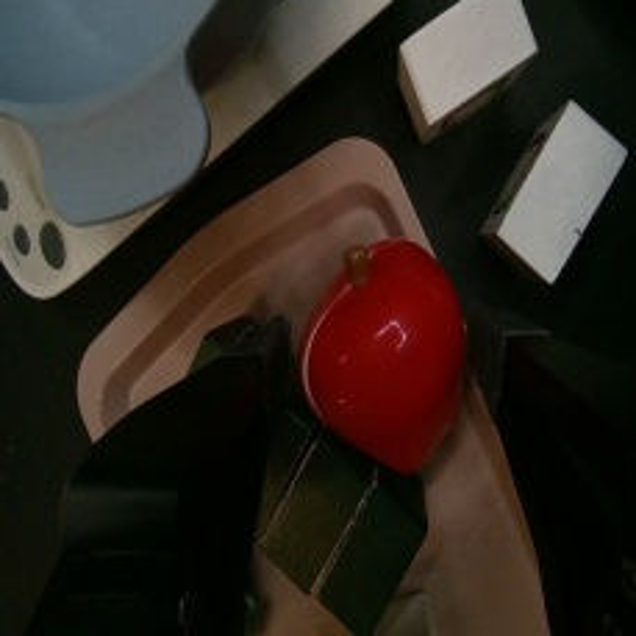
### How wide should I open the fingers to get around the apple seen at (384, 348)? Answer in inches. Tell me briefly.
The width of the apple seen at (384, 348) is 1.7 inches.

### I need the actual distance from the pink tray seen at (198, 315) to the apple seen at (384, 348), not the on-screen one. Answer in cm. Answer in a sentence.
The distance separating the pink tray seen at (198, 315) and the apple seen at (384, 348) is roughly 9.2 centimetres.

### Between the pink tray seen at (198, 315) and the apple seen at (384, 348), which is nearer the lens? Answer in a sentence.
Between the apple seen at (384, 348) and the pink tray seen at (198, 315), the lens is nearest to the apple.

